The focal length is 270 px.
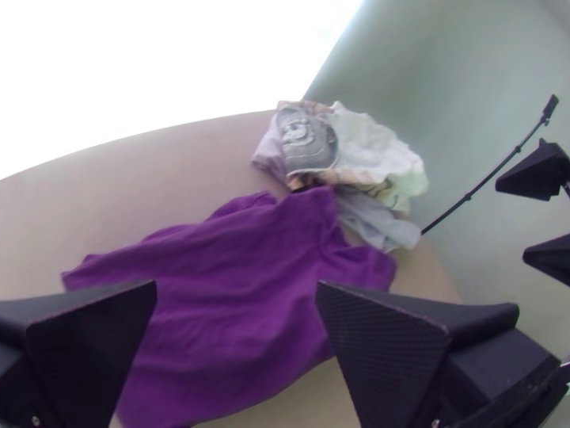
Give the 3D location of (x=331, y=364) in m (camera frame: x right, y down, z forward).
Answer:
(0.062, 0.176, 0.288)

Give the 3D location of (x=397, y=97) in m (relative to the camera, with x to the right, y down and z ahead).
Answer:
(0.748, -0.731, 1.531)

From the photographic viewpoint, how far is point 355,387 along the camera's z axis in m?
0.075

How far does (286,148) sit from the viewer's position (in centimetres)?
39.8

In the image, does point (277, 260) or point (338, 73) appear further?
point (338, 73)

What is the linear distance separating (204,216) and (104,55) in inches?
14.59

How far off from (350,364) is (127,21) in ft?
1.804

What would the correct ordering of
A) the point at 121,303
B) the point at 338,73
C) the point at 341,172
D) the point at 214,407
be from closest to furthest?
the point at 121,303 → the point at 214,407 → the point at 341,172 → the point at 338,73

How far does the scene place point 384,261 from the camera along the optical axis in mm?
273

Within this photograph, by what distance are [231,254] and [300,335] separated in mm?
92

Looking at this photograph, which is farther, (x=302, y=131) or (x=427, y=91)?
(x=427, y=91)

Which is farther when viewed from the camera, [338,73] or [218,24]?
[338,73]

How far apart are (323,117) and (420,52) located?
1430 millimetres

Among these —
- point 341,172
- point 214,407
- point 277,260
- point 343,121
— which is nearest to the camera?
point 214,407

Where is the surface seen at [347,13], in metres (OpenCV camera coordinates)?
(0.236, -0.643, 0.697)

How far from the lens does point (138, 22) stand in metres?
0.352

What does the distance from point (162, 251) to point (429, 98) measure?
1723mm

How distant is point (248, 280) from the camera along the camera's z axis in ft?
0.753

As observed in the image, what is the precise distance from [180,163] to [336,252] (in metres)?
0.232

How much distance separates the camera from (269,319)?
211 mm

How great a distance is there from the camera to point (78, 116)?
0.405m

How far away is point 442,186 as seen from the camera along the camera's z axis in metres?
1.509

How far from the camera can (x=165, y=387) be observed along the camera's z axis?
0.518 ft
